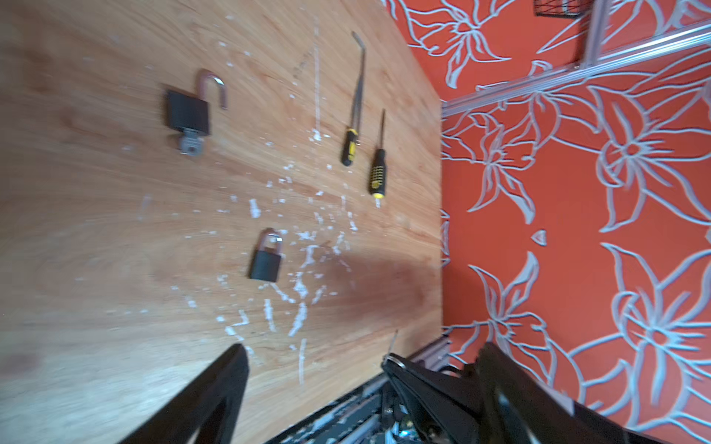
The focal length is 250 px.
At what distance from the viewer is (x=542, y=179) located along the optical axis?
0.715 metres

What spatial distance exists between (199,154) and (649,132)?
935 millimetres

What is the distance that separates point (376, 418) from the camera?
1.436 feet

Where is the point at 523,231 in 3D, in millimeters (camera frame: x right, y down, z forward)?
(469, 48, 722)

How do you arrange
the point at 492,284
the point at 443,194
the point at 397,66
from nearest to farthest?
the point at 397,66, the point at 492,284, the point at 443,194

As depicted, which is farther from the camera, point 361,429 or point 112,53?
point 361,429

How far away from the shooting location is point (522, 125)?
77.0 cm

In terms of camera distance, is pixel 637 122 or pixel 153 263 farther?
pixel 637 122

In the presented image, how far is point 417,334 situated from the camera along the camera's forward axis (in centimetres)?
59.2

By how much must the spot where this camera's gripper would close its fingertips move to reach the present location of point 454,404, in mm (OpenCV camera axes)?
(74, 91, 104)

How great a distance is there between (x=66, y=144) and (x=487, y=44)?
82.3cm

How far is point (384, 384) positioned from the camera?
462 millimetres

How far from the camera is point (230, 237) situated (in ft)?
0.822

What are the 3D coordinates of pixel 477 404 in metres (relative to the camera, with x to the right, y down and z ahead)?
(0.091, 0.141, 0.196)

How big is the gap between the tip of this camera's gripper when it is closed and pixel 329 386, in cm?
31.2

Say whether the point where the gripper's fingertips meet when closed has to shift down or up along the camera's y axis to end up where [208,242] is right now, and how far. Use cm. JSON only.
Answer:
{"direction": "up", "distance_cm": 2.5}

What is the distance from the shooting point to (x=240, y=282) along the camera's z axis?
0.842 feet

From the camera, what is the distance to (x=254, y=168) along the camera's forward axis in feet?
0.907

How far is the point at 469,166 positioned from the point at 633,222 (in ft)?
1.361

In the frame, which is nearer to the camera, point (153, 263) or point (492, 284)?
point (153, 263)

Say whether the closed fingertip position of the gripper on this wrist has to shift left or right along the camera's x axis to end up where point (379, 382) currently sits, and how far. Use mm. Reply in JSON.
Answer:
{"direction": "right", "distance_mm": 33}

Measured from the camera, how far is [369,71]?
485 mm

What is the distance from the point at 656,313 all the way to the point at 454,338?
1.495ft

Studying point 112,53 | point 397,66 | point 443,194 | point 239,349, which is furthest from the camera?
point 443,194

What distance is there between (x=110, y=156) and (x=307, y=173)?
19.2 centimetres

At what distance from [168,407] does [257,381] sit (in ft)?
0.800

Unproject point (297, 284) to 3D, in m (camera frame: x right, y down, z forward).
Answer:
(-0.081, 0.084, 0.315)
